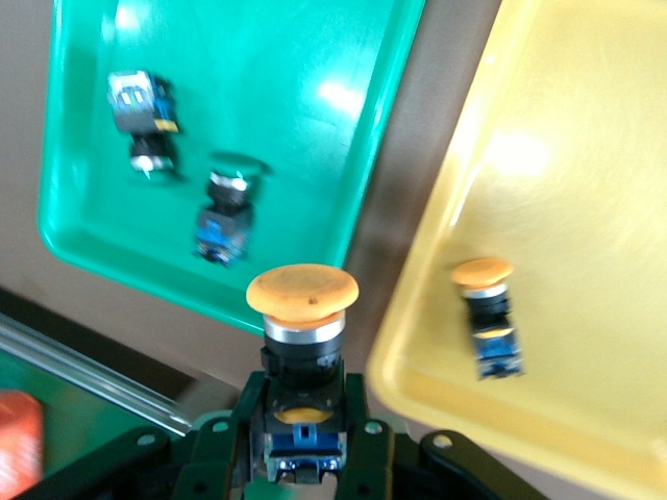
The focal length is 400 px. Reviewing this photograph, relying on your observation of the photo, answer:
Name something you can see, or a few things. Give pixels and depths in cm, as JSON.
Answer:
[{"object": "orange-capped button", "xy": [303, 293], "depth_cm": 13.7}, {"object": "yellow tray", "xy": [563, 208], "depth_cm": 27.2}]

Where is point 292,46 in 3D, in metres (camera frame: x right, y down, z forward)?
(-0.031, -0.144, 0.281)

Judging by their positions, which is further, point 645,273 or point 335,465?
point 645,273

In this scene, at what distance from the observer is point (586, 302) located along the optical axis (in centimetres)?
28.4

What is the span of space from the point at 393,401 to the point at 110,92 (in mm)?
305

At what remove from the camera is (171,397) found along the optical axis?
330 mm

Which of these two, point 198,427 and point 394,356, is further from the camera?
point 394,356

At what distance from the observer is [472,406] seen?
0.312m

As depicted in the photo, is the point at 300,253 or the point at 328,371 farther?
the point at 300,253

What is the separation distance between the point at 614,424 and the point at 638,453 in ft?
0.092

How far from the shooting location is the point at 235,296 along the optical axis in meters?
0.332

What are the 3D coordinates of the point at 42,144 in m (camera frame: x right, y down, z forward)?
(-0.250, -0.092, 0.340)

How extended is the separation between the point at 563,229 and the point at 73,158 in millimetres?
379

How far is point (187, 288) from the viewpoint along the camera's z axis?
0.330 metres

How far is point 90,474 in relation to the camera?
0.317 ft

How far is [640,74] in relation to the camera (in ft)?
0.805

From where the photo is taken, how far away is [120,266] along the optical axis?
33.4cm

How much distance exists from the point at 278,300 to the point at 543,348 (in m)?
0.246
